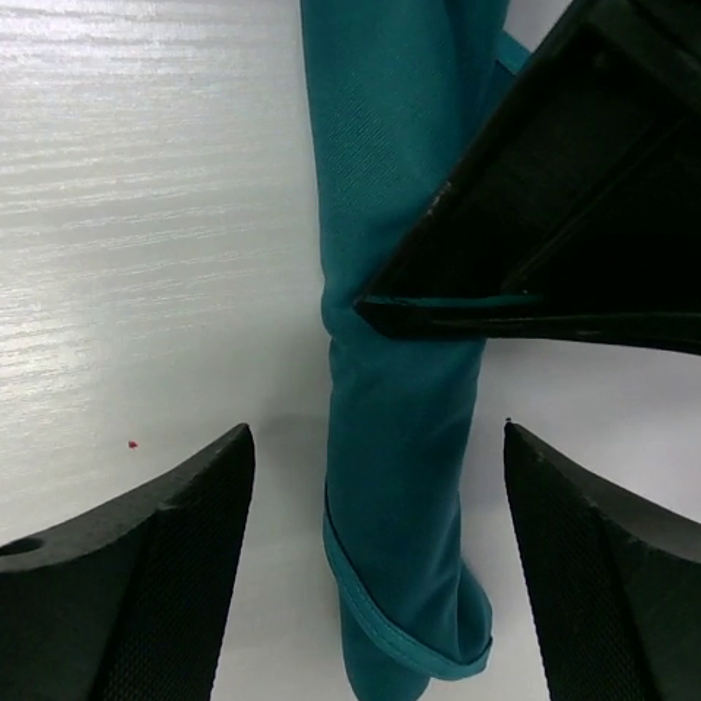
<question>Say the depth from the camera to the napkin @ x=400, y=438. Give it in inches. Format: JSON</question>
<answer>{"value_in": 5.8}</answer>
